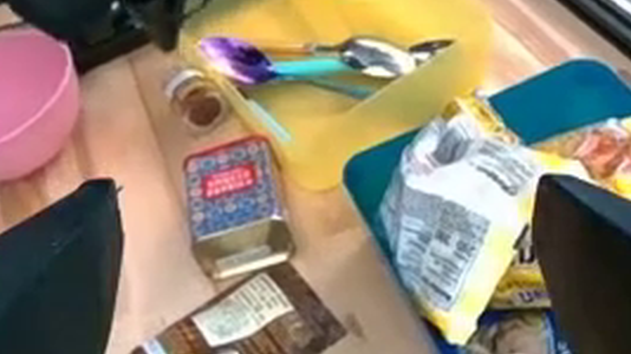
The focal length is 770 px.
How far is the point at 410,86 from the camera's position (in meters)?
0.54

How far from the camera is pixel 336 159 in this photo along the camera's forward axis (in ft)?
1.79

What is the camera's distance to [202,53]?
2.063 feet

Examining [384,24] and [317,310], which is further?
[384,24]

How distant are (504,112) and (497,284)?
121 mm

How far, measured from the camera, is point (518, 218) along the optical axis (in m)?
0.39

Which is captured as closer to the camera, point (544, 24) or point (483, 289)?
point (483, 289)

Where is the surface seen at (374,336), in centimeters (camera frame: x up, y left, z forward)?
(-9.6, -3.5, 48.8)

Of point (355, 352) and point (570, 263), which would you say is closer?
point (570, 263)

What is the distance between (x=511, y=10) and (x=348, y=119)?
0.21 meters

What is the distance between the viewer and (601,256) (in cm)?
10.3

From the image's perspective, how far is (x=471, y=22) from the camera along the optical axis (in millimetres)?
584

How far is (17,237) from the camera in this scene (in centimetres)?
8.5

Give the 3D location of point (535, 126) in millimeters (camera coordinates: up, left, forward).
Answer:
(35, -143, 513)

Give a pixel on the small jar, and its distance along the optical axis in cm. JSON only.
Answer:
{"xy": [199, 100], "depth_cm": 62.0}

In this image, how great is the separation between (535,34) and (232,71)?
24.9 cm

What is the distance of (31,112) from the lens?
0.67 m

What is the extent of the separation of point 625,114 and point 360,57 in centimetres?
21.3
